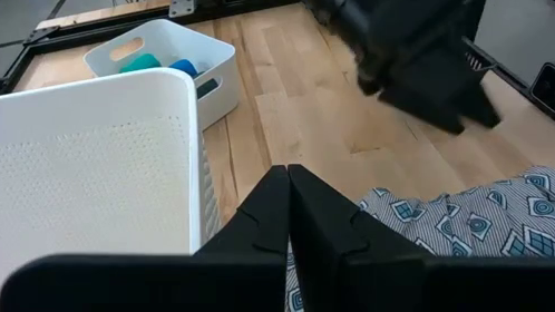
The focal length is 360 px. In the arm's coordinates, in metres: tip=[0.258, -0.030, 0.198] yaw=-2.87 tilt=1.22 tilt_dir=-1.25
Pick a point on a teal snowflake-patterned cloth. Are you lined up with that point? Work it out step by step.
Teal snowflake-patterned cloth: pixel (535, 215)
Spot straight below the gripper: below the image
Gap right in the image ≈ 0.156 m
Gap up in the image ≈ 0.065 m
Image right, in the arm's axes = (cos(yaw), sin(yaw)) = (cos(-2.87), sin(-2.87)) = (-0.963, -0.268)
Image up, in the arm's axes = (-sin(yaw), cos(yaw)) = (0.268, -0.963)
Move = gap right × image right + gap up × image up = 0.156 × (-0.963, -0.268) + 0.065 × (0.268, -0.963) = (-0.133, -0.104) m
Goal = tip + move = (0.258, -0.030) + (-0.133, -0.104) = (0.125, -0.134) m
Distance to move = √((-0.133)² + (-0.104)²) = 0.169 m
Lined up (within 0.02 m)? 0.169 ≥ 0.02, so no
